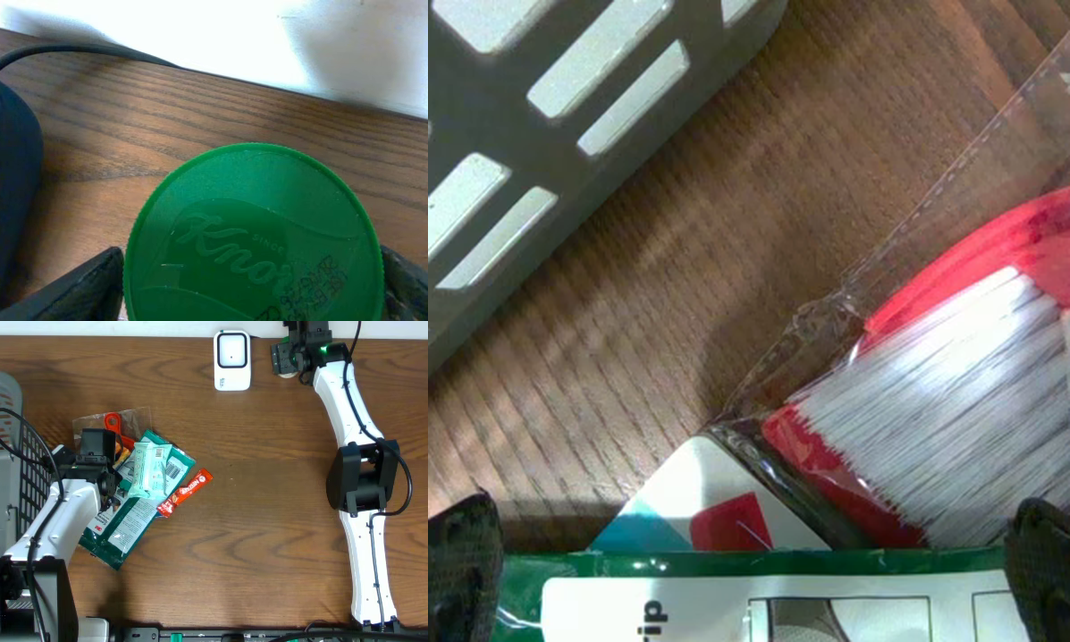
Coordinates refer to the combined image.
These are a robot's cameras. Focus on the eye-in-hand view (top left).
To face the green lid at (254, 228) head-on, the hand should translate 0.1 inches right and 1.0 inches up.
